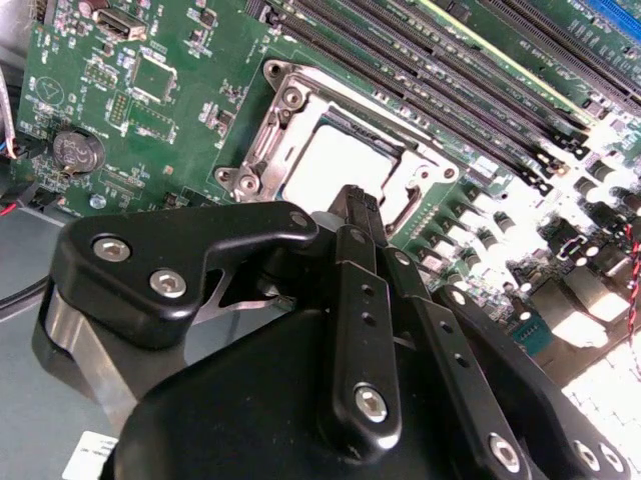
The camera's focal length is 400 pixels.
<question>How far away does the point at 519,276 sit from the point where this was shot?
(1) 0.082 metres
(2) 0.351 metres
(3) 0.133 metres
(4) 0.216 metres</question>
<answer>4</answer>
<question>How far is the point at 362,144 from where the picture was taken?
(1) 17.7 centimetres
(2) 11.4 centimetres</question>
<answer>1</answer>
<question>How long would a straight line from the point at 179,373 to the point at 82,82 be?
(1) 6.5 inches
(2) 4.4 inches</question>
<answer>1</answer>
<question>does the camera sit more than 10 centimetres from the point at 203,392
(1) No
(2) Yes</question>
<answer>1</answer>
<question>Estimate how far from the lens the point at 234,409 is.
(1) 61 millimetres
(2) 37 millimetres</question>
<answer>1</answer>
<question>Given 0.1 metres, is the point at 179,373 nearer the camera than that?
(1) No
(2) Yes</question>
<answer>2</answer>
